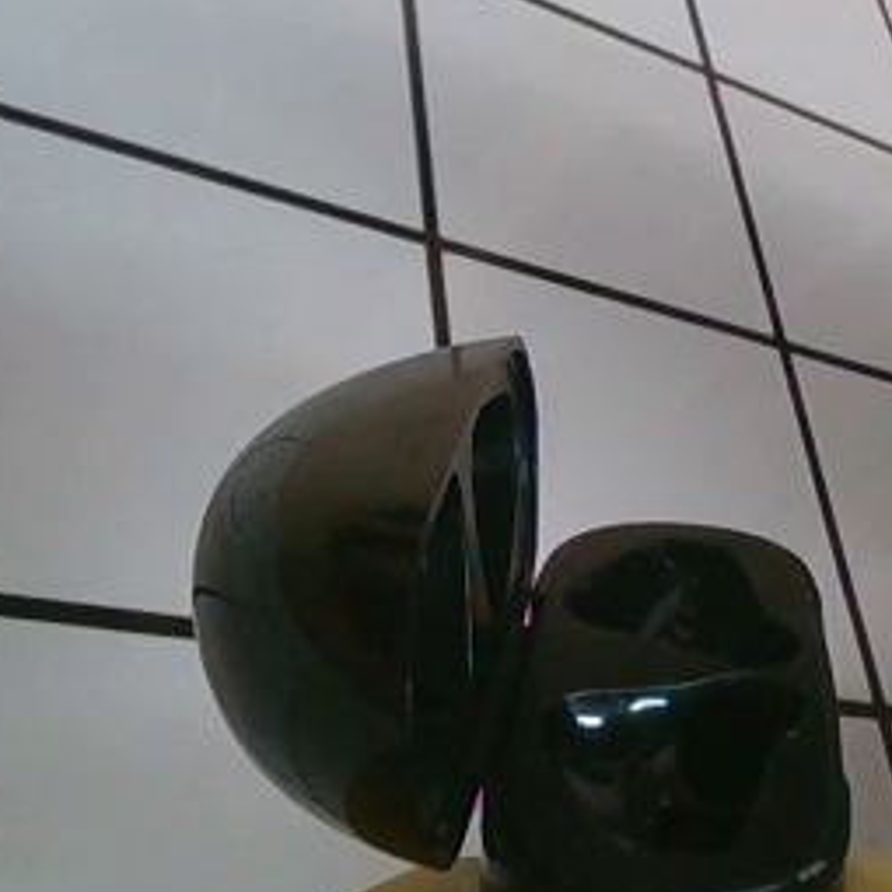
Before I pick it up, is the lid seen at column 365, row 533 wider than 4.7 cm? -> No
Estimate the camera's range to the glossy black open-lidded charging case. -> About 8.0 cm
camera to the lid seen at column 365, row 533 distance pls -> About 7.2 cm
